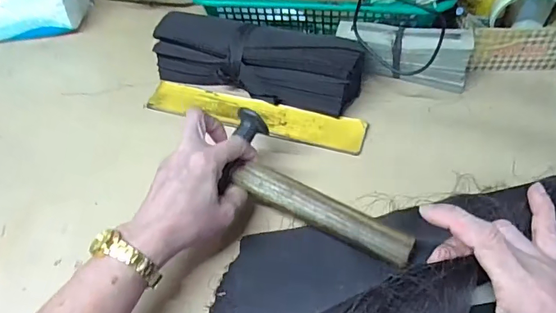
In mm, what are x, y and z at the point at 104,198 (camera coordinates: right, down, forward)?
(-189, 46, 467)

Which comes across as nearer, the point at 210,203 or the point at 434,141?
the point at 210,203

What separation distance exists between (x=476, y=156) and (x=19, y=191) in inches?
19.44

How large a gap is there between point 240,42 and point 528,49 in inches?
14.02

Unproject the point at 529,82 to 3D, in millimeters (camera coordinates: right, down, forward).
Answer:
(322, -94, 537)

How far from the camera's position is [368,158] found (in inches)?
18.55

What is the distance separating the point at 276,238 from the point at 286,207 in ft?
0.139

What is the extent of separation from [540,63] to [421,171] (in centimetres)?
23.5

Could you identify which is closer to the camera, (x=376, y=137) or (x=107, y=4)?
(x=376, y=137)

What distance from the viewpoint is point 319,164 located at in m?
0.466

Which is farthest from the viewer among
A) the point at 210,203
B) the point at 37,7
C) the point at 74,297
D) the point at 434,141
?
the point at 37,7

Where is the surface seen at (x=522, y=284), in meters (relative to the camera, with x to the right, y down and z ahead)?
(0.144, 0.075, 0.245)

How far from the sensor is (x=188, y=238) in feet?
1.156

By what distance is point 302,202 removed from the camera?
38.8 centimetres

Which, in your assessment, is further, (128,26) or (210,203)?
(128,26)

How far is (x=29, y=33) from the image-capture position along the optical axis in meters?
0.661

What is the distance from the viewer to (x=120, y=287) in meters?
0.311

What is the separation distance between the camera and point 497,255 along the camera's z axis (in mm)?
252

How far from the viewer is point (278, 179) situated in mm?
402

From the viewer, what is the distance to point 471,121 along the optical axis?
1.612ft

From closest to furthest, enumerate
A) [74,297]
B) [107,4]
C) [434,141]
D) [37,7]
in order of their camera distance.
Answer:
[74,297]
[434,141]
[37,7]
[107,4]

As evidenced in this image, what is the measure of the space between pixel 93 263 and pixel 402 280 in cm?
22.3

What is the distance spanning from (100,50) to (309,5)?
335 millimetres
